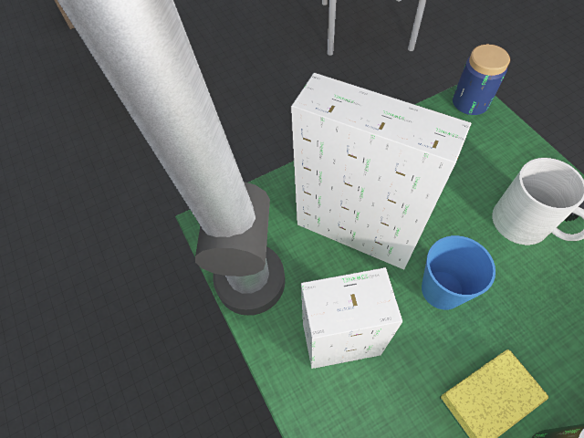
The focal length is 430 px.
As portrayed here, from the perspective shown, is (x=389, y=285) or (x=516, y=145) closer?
(x=389, y=285)

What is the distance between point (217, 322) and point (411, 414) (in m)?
0.949

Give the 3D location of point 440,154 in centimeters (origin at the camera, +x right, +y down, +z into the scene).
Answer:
(14.7, -6.4, 42.7)

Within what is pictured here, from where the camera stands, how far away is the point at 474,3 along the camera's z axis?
2.181m

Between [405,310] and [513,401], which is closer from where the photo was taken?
[513,401]

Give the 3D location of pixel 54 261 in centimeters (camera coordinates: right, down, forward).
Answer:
(-85.1, 15.2, 154.4)

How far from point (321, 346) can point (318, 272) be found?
183 mm

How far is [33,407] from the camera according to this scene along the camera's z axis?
1302 mm

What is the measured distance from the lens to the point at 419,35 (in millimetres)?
2076

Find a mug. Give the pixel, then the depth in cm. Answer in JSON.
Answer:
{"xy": [533, 215], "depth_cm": 60.4}

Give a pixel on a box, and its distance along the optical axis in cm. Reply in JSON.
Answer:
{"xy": [370, 166], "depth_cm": 48.9}

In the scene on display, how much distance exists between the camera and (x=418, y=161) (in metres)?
0.446

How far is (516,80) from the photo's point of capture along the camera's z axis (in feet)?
6.245

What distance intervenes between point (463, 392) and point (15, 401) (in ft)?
4.441

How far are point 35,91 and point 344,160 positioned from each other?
199.6 centimetres

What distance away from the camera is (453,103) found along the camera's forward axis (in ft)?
2.643

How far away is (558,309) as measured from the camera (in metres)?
0.615

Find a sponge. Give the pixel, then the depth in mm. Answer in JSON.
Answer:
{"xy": [494, 397], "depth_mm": 530}

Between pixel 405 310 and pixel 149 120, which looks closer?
pixel 149 120

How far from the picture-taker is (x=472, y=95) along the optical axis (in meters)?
0.757
